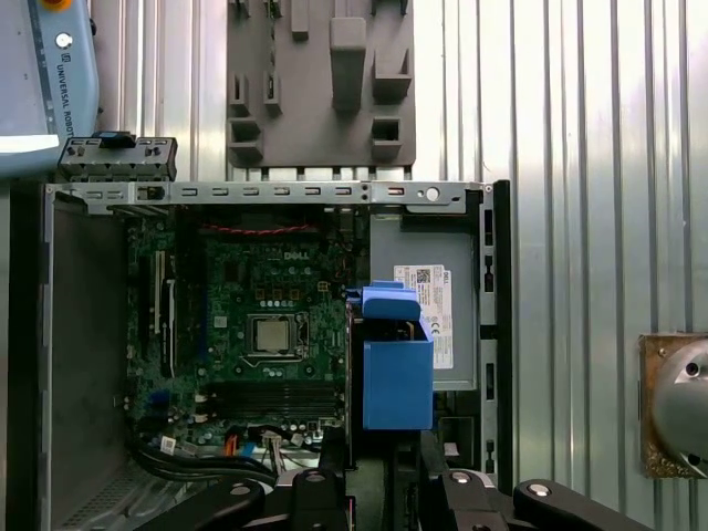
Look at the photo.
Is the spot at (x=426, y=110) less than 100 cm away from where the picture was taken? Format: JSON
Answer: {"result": true}
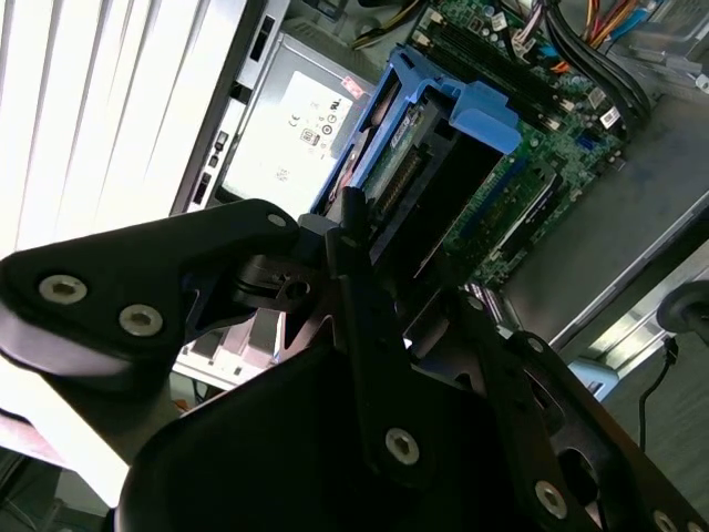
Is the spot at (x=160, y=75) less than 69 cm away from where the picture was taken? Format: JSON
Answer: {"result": true}
